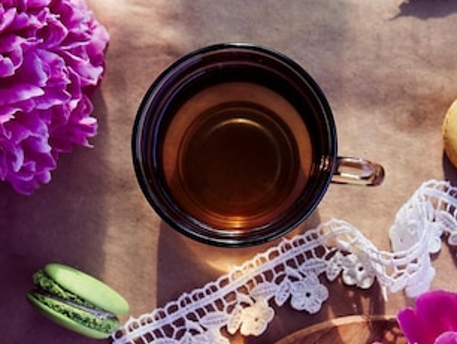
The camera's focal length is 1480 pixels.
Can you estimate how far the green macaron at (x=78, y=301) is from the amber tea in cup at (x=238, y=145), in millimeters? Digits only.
103
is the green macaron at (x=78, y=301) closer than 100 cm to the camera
Yes
